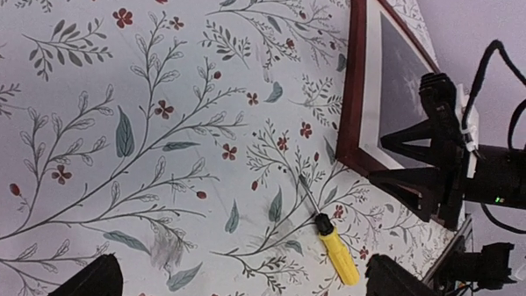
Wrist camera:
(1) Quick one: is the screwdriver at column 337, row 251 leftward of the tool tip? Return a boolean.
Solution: False
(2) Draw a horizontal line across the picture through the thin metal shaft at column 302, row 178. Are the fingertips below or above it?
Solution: Below.
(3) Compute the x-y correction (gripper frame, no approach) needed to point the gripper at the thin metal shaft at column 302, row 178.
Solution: Right 5.6cm, down 8.0cm.
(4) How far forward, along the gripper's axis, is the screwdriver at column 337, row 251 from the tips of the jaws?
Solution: 12.6cm.
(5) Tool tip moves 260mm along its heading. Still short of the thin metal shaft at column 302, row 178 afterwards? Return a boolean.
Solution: False
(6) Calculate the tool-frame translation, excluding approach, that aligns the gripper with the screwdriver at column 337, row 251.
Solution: Right 9.3cm, down 14.1cm.
